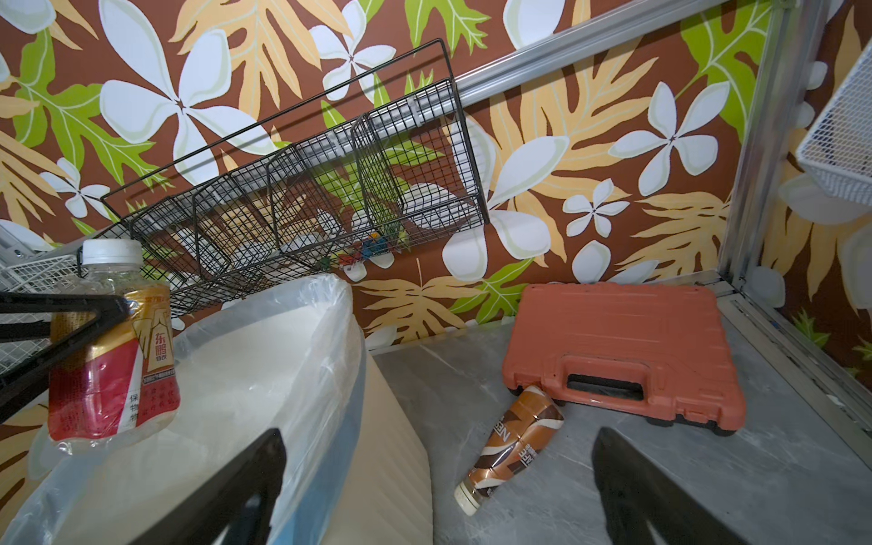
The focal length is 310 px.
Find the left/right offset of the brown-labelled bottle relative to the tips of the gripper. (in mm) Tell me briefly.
For the brown-labelled bottle: 95 mm to the right.
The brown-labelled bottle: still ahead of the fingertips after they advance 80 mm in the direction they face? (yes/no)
yes
